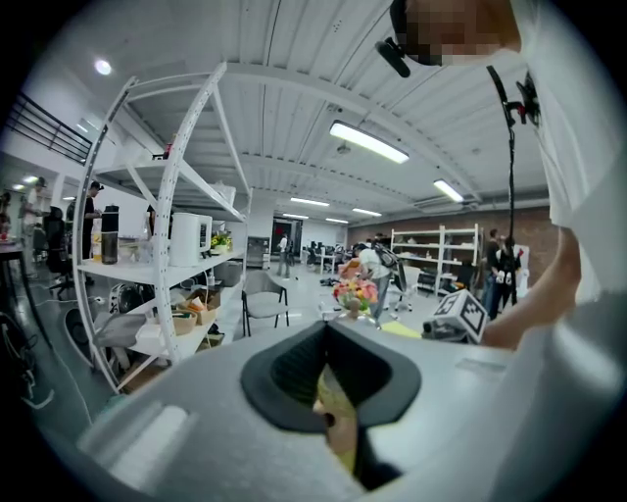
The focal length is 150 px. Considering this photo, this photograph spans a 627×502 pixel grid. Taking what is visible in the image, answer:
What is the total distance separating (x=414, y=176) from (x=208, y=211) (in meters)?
3.88

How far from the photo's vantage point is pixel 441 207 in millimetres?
3622

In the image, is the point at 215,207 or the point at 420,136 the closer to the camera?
the point at 215,207

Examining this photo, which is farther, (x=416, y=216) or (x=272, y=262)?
(x=272, y=262)

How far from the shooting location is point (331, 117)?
63.81 inches

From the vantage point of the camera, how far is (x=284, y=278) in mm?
4383

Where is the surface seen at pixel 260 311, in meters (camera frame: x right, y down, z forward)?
(-0.637, 0.651, 1.397)

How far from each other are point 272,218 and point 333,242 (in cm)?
242.4

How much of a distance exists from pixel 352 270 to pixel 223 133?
4.02 metres

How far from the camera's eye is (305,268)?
5599mm

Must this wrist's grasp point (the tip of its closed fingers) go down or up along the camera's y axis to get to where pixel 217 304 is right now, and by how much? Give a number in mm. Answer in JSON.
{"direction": "down", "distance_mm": 366}

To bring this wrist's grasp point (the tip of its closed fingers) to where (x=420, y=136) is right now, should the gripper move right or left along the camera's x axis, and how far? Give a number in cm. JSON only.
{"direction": "right", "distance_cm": 140.6}

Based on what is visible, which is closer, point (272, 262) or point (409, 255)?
point (409, 255)

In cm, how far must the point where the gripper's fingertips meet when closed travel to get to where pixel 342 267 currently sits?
430.3

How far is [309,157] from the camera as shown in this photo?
8.870 ft

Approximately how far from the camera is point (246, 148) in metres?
2.35

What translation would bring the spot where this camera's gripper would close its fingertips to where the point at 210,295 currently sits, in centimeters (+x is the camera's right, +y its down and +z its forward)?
(-81.0, 28.6, 77.9)

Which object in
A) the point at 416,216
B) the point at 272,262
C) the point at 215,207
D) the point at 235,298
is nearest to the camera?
the point at 215,207

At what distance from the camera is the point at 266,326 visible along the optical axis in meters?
1.85

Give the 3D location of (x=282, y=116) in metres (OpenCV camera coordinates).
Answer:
(-0.548, -1.858, 1.624)

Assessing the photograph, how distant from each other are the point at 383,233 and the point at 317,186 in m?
3.24

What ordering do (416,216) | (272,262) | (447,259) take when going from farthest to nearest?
(272,262) → (416,216) → (447,259)

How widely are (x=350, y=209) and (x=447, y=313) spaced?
5.15 m

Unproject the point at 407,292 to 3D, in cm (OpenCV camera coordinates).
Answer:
(166.5, 86.3, 259.2)

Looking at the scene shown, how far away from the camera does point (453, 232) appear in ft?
11.11

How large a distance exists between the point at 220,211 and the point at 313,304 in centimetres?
231.4

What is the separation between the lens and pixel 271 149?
244.6 cm
